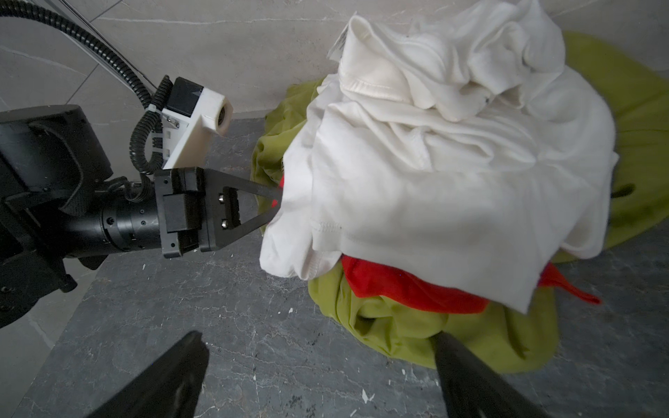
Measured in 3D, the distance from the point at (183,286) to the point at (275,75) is 0.372 meters.
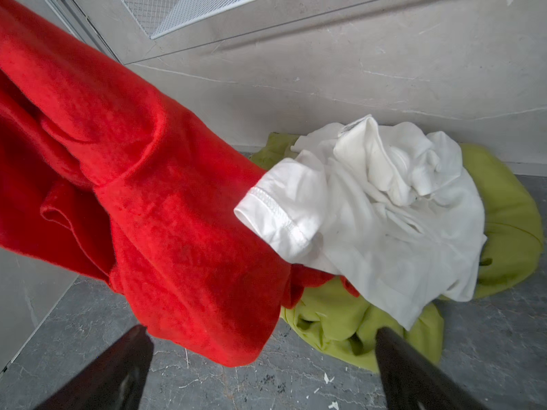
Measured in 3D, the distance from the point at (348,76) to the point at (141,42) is 0.465 meters.
